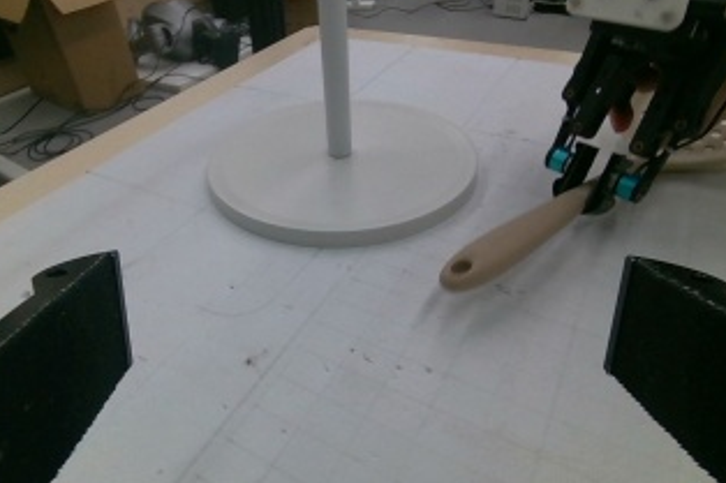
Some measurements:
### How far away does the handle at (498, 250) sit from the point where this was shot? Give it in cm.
Around 27cm

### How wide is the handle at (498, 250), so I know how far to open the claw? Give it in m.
Around 0.02m

